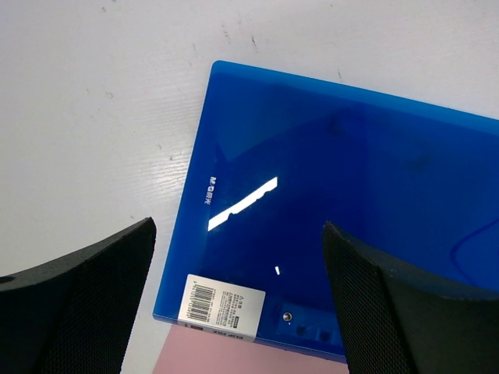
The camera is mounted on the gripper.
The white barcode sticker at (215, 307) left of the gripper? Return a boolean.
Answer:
true
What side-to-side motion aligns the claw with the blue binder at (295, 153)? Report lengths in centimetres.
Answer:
4.6 cm right to line up with the blue binder at (295, 153).
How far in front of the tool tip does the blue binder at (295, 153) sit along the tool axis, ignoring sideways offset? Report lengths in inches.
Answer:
Around 4.7 in to go.
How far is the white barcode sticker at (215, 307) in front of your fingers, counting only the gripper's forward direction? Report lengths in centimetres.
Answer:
It's 0.8 cm.
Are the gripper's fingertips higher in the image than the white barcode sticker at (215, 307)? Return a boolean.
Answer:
True.
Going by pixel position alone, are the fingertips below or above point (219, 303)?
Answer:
In the image, the fingertips are above point (219, 303).
